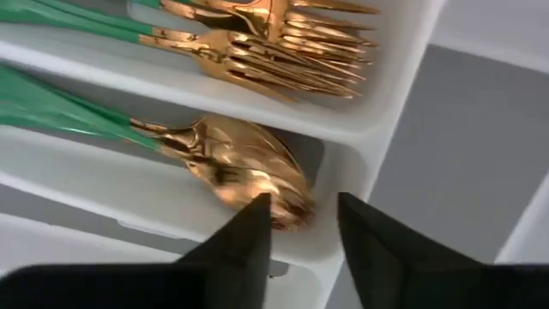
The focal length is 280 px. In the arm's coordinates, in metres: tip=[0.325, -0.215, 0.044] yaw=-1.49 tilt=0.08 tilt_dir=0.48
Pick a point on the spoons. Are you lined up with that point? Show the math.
Spoons: pixel (232, 163)
Where the gripper would land: (301, 190)
Gap right in the image ≈ -0.031 m
Gap up in the image ≈ 0.010 m
Image right, in the arm's axes = (cos(yaw), sin(yaw)) = (cos(-1.49), sin(-1.49)) = (0.081, -0.997)
Image up, in the arm's axes = (-sin(yaw), cos(yaw)) = (0.997, 0.081)
Move = gap right · image right + gap up · image up = -0.031 · (0.081, -0.997) + 0.010 · (0.997, 0.081) = (0.007, 0.032) m
Target = tip + move = (0.325, -0.215) + (0.007, 0.032) = (0.332, -0.183) m
Length of the move = √(0.007² + 0.032²) = 0.033 m
Lined up (within 0.02 m)? 0.033 ≥ 0.02, so no
